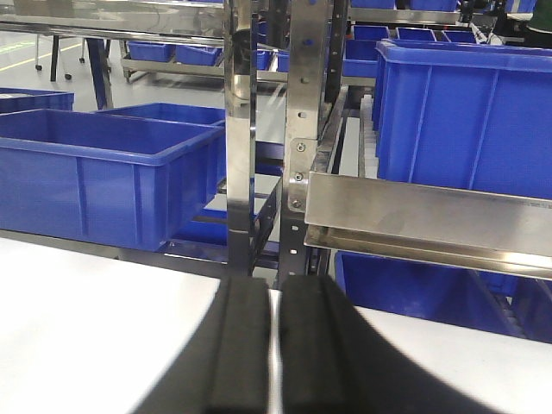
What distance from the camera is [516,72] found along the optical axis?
445 mm

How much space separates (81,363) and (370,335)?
48.8 cm

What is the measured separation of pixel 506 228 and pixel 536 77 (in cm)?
16.8

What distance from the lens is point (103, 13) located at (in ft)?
1.86

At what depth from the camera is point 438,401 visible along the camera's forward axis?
66 millimetres

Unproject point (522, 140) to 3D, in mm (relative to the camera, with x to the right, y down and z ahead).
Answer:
(272, -58, 469)

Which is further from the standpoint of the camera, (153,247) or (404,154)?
(153,247)

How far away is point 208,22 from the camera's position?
0.55 m

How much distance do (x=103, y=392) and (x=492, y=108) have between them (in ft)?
1.68

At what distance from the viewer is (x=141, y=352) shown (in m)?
0.50

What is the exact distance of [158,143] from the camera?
1019 millimetres

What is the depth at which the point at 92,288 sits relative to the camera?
58.5 centimetres

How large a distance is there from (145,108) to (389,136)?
3.425 feet

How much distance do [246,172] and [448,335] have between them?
348mm

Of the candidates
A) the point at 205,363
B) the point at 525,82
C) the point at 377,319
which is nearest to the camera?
the point at 205,363

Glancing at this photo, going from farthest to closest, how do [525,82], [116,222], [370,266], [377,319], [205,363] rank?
[370,266] > [116,222] > [377,319] > [525,82] > [205,363]

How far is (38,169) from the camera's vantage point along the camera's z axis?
714 mm

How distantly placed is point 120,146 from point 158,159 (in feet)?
1.40

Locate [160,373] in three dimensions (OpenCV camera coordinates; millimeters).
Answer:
(-121, 195, 464)

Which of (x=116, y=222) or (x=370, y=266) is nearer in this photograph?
(x=116, y=222)

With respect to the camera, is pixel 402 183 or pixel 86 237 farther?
pixel 86 237

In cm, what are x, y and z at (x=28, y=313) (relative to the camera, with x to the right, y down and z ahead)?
(-30.9, 15.2, 54.3)

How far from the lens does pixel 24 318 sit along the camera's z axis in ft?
1.76
